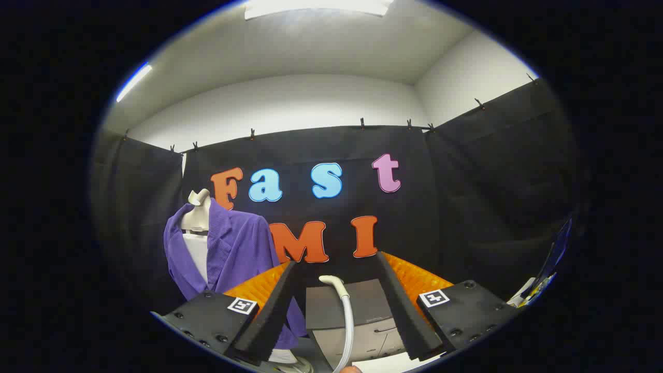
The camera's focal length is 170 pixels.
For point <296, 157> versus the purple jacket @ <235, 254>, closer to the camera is the purple jacket @ <235, 254>.
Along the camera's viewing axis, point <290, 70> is 140.5 centimeters out.
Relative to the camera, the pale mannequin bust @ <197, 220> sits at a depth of 38.1 centimeters.
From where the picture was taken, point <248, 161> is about 108.0 centimeters away.
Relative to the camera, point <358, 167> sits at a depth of 111.9 centimeters.
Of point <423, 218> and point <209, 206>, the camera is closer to point <209, 206>.
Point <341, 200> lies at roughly 107.5 centimeters from the camera.
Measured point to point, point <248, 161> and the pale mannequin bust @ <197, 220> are 80.9 centimeters apart.
